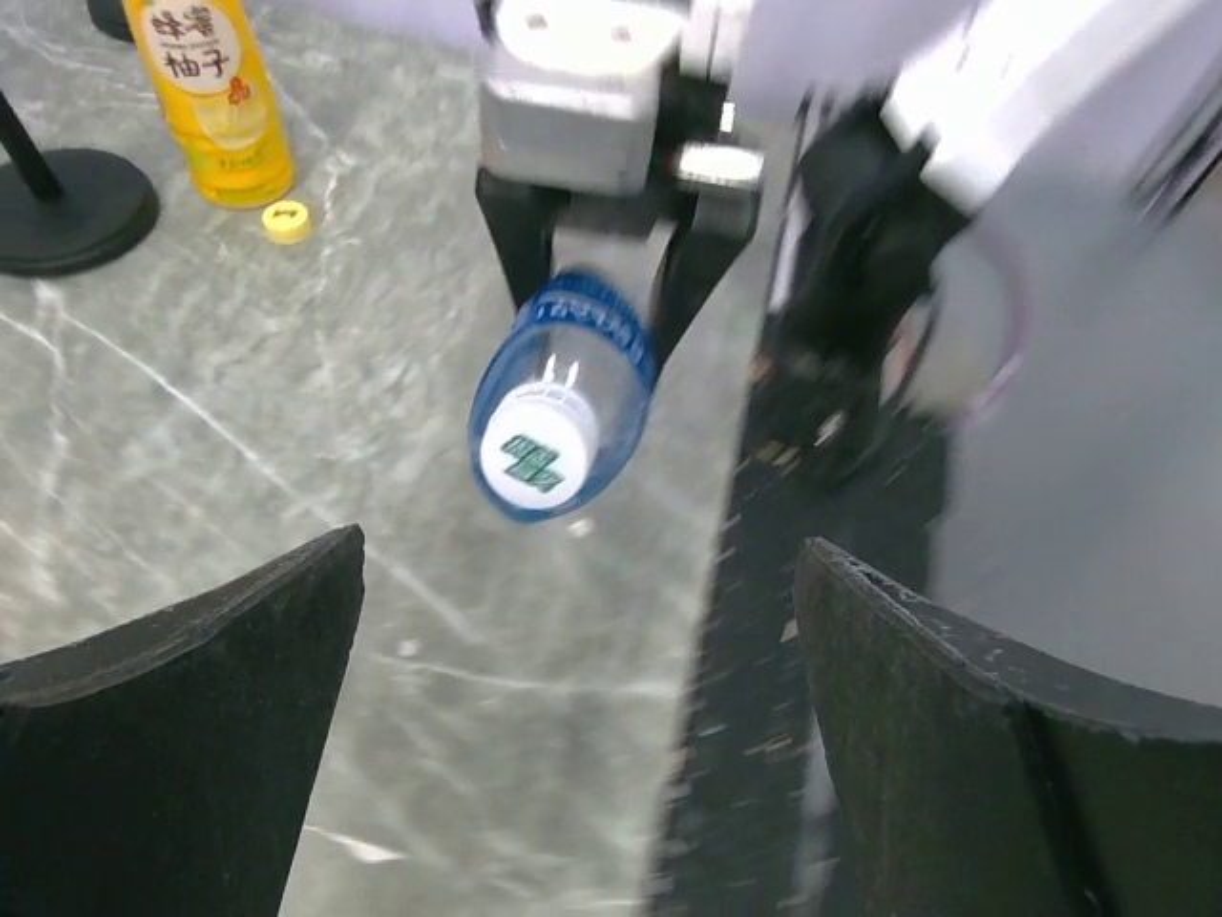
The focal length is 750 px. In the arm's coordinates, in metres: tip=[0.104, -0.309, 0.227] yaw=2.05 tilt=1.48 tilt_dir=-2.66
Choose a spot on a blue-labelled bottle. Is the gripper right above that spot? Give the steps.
Blue-labelled bottle: at (566, 386)
Going straight down, the gripper lands at: (571, 783)
Gap right in the picture ≈ -0.005 m
Gap up in the picture ≈ 0.066 m
Picture right, in the arm's axes = (cos(yaw), sin(yaw)) = (cos(2.05), sin(2.05)) = (-0.461, 0.887)
Picture up, in the arm's axes = (-sin(yaw), cos(yaw)) = (-0.887, -0.461)
Move = gap right · picture right + gap up · picture up = -0.005 · (-0.461, 0.887) + 0.066 · (-0.887, -0.461) = (-0.056, -0.035) m
New position = tip + move = (0.104, -0.309) + (-0.056, -0.035) = (0.048, -0.344) m
Distance to move = √((-0.056)² + (-0.035)²) = 0.066 m
Lined up (within 0.02 m)? 0.066 ≥ 0.02, so no
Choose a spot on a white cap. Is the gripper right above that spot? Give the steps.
White cap: at (541, 438)
Going straight down, the gripper lands at: (571, 783)
Gap right in the picture ≈ -0.010 m
Gap up in the picture ≈ 0.045 m
Picture right, in the arm's axes = (cos(yaw), sin(yaw)) = (cos(2.05), sin(2.05)) = (-0.461, 0.887)
Picture up, in the arm's axes = (-sin(yaw), cos(yaw)) = (-0.887, -0.461)
Move = gap right · picture right + gap up · picture up = -0.010 · (-0.461, 0.887) + 0.045 · (-0.887, -0.461) = (-0.035, -0.030) m
New position = tip + move = (0.104, -0.309) + (-0.035, -0.030) = (0.069, -0.339) m
Distance to move = √((-0.035)² + (-0.030)²) = 0.046 m
Lined up (within 0.02 m)? 0.046 ≥ 0.02, so no
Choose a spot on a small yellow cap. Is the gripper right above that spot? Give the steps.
Small yellow cap: at (287, 220)
Going straight down, the gripper lands at: (571, 783)
Gap right in the picture ≈ -0.206 m
Gap up in the picture ≈ 0.341 m
Picture right, in the arm's axes = (cos(yaw), sin(yaw)) = (cos(2.05), sin(2.05)) = (-0.461, 0.887)
Picture up, in the arm's axes = (-sin(yaw), cos(yaw)) = (-0.887, -0.461)
Move = gap right · picture right + gap up · picture up = -0.206 · (-0.461, 0.887) + 0.341 · (-0.887, -0.461) = (-0.208, -0.340) m
New position = tip + move = (0.104, -0.309) + (-0.208, -0.340) = (-0.104, -0.649) m
Distance to move = √((-0.208)² + (-0.340)²) = 0.399 m
Lined up (within 0.02 m)? 0.399 ≥ 0.02, so no
